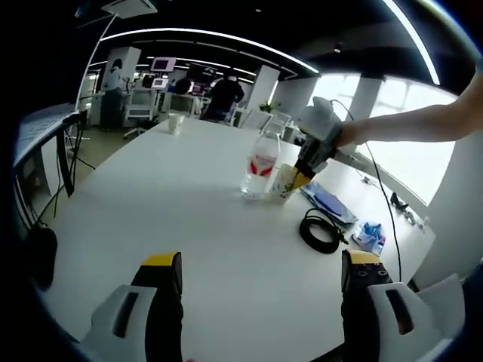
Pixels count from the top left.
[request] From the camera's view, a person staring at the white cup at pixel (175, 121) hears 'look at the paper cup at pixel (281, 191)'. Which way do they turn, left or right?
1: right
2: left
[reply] 1
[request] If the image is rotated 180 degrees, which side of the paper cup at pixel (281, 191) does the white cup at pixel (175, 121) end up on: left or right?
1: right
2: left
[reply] 1
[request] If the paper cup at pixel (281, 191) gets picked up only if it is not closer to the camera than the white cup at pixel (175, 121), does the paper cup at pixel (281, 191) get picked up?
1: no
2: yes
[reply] 1
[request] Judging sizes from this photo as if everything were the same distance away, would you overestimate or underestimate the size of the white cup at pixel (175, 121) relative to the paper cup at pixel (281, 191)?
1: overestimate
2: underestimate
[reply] 2
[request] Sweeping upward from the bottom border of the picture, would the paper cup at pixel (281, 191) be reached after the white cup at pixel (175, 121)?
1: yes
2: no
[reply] 2
